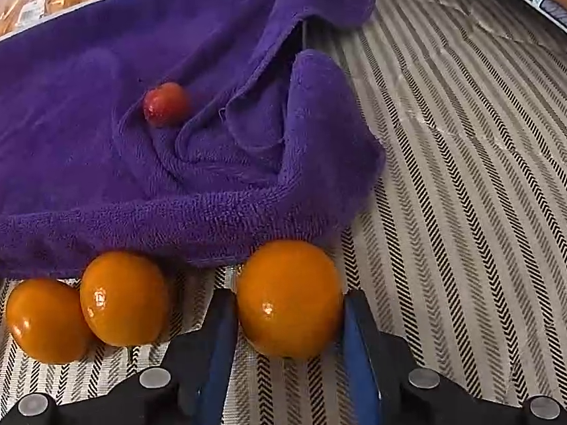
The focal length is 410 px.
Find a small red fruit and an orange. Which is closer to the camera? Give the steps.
Small red fruit: pixel (165, 106), depth ≈ 18.1 cm
Orange: pixel (290, 291), depth ≈ 10.7 cm
Compare the depths: 10.7 < 18.1
Closer: orange
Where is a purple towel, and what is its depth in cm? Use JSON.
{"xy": [55, 157], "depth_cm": 20.0}
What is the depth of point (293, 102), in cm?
14.9
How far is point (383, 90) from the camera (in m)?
0.193
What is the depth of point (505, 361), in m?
0.106
